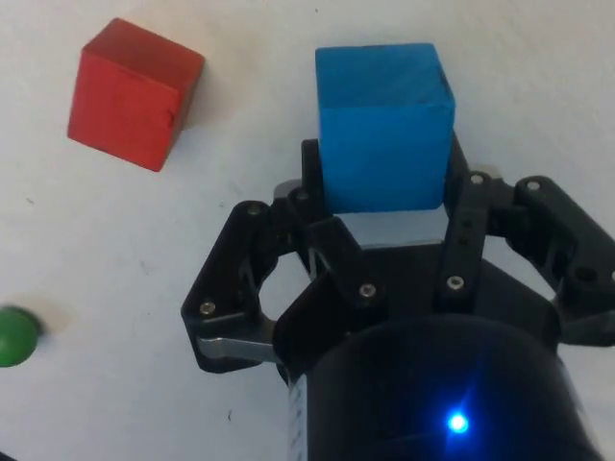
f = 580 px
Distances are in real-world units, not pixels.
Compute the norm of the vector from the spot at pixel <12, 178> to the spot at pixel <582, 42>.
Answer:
0.339 meters
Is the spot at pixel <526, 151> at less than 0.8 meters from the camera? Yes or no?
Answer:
yes
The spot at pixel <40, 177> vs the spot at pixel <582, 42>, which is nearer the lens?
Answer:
the spot at pixel <582, 42>
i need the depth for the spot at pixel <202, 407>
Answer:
0.508 meters
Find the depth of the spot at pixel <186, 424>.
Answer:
0.525 meters
